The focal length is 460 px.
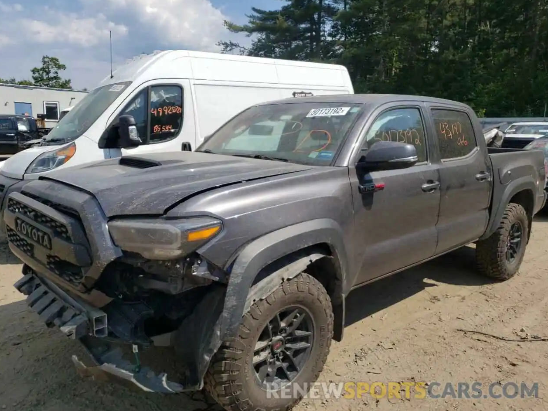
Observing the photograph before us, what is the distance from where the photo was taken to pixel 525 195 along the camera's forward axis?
5108mm

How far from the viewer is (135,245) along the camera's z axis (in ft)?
7.19

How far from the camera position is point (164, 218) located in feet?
7.45

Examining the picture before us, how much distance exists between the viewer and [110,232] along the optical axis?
227 cm

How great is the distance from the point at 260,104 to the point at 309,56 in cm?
2782

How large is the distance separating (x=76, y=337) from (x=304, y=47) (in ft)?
100

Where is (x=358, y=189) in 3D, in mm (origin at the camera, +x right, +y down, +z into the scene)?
(552, -103, 3047)

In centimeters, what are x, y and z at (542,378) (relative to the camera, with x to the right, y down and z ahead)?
(181, 117, 313)

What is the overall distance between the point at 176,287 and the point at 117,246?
1.15 ft

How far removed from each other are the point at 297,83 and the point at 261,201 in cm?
584

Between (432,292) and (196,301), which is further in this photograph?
(432,292)

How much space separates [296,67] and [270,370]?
635 cm

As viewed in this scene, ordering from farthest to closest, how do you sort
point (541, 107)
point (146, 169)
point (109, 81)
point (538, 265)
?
point (541, 107), point (109, 81), point (538, 265), point (146, 169)

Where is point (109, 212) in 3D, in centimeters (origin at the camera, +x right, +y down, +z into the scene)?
(-82, 3, 232)

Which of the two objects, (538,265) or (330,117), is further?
(538,265)

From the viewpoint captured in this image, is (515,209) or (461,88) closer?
(515,209)

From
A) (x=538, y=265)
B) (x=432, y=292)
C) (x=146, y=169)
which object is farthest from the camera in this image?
(x=538, y=265)

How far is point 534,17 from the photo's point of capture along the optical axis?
26.0 m

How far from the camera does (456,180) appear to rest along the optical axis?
155 inches

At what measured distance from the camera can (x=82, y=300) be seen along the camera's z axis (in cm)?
243

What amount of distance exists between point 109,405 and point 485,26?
33762 mm

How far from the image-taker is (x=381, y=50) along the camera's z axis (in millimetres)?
28368

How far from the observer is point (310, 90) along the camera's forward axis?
821cm
